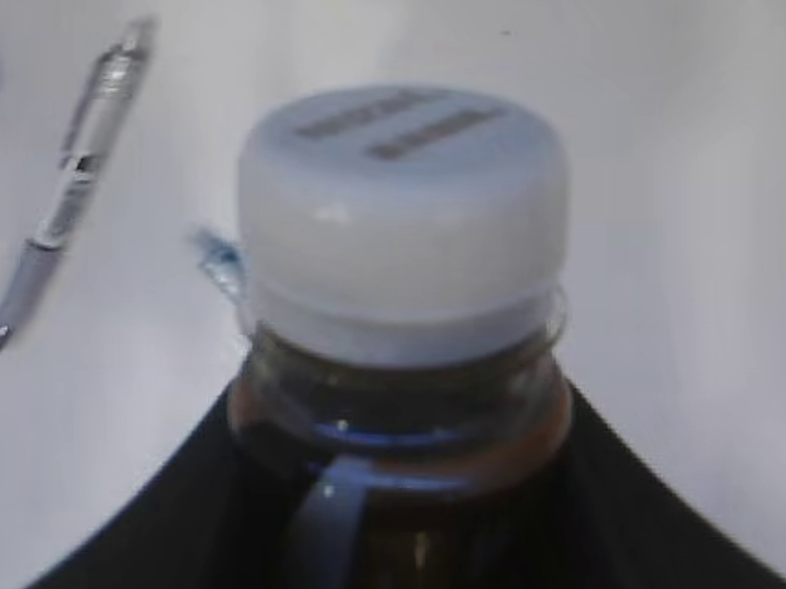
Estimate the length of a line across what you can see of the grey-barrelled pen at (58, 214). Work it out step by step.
True size: about 14.5 cm
Endpoints: (1, 350), (140, 21)
Apparent size = sqrt((140 - 1)^2 + (350 - 21)^2) = 357 px
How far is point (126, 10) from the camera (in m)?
0.33
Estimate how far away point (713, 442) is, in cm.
28.7
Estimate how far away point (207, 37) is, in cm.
32.2
